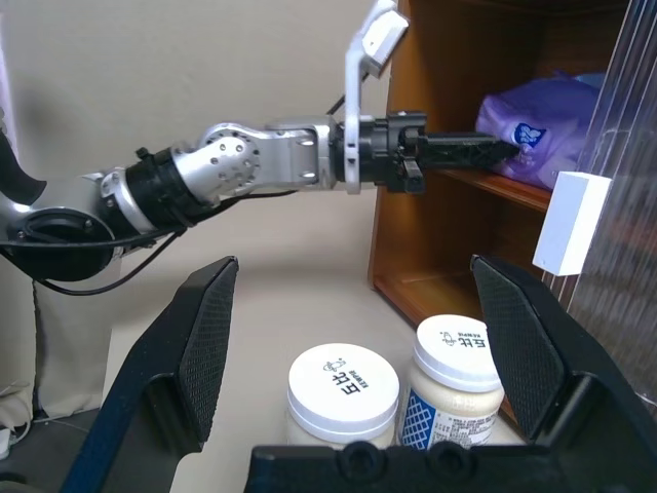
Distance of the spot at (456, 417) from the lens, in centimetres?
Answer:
approx. 20.8cm
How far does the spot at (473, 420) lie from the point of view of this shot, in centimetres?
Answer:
approx. 20.8cm
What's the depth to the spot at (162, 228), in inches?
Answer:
approx. 12.9in
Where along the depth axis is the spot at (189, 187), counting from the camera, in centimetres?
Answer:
approx. 30.8cm
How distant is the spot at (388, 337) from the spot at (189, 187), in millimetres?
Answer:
approx. 230mm
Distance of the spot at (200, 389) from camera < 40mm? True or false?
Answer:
false
